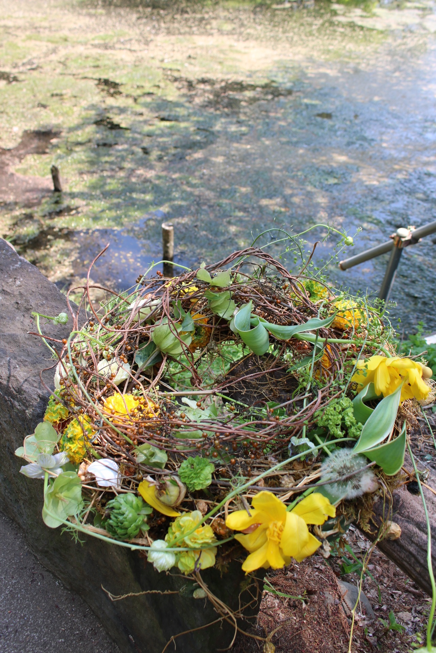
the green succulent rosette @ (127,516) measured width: 0.056 metres.
